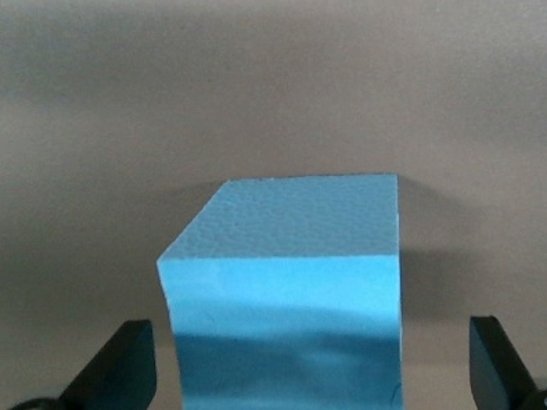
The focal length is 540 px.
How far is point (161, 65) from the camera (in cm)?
17.7
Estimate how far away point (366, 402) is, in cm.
13.2
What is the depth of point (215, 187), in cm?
18.5
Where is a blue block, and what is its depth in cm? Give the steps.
Location: (281, 277)
Endpoints: (173, 325), (400, 317)
Span in the image = √((400 - 173)² + (325 - 317)²) = 227 px
Physical span ≈ 5.5 cm
Depth = focal length · physical span / span in the image = 540 · 5.5 / 227 = 13.1 cm
